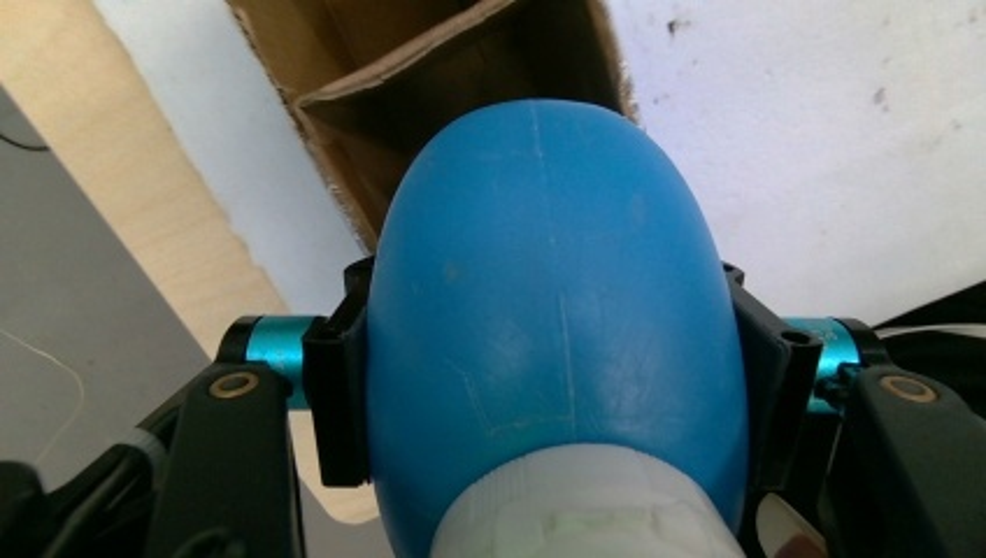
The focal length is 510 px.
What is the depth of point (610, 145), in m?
0.09
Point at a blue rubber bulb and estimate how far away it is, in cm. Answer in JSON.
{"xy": [552, 326], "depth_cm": 7.0}
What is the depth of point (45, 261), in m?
1.05
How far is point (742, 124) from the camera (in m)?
0.32
